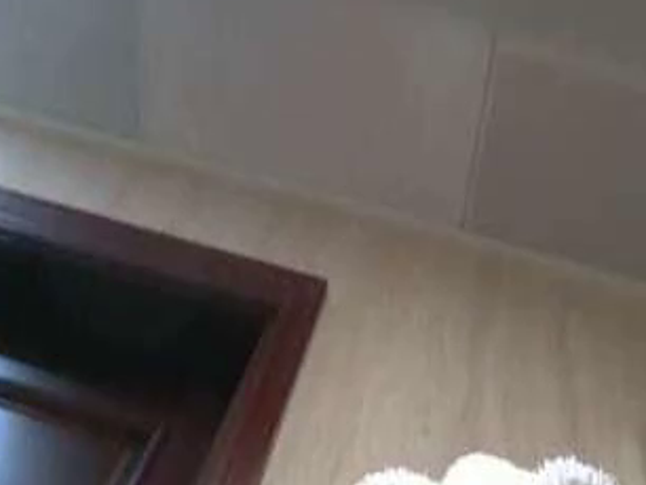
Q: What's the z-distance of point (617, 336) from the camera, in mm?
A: 1109 mm
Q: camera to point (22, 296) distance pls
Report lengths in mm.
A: 1144 mm
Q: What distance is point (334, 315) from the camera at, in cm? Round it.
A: 108 cm
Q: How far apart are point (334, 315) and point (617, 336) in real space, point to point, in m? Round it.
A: 0.48 m
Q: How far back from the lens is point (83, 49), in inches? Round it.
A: 52 in
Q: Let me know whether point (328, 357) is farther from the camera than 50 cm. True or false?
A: True
